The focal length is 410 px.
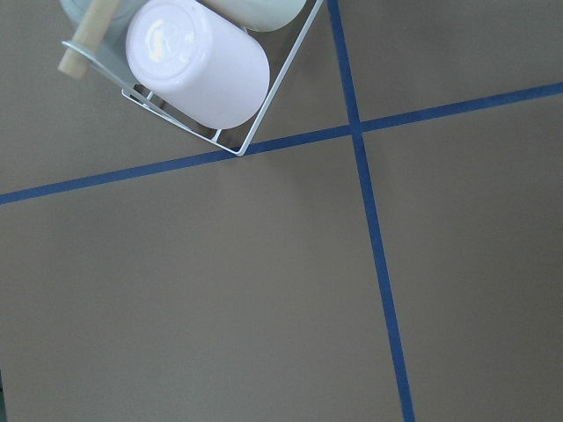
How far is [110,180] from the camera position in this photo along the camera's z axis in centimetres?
41.3

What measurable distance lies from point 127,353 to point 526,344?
1.217 ft

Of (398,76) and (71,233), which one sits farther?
(71,233)

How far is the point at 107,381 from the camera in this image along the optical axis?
0.406m

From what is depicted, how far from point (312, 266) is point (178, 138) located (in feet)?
0.598

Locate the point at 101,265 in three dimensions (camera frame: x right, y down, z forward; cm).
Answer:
(-18.1, 5.2, 41.1)

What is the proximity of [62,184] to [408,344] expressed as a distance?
374mm

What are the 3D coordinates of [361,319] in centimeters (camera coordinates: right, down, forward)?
(7.4, 9.8, 37.7)

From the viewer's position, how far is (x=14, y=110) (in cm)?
42.9

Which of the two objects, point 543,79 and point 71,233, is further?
point 71,233

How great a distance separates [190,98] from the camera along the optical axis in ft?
0.832

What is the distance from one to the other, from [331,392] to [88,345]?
9.61 inches

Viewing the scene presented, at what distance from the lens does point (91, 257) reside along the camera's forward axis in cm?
41.3

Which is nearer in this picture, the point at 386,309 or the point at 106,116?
the point at 386,309

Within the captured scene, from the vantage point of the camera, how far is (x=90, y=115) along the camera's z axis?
16.45 inches

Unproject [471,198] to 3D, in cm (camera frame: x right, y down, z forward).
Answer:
(17.0, -1.4, 36.8)

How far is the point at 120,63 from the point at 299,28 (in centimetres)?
19.2

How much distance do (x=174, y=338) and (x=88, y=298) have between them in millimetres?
98

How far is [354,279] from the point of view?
37.9cm

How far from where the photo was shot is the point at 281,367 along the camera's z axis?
0.385m

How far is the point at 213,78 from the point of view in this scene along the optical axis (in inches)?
9.79
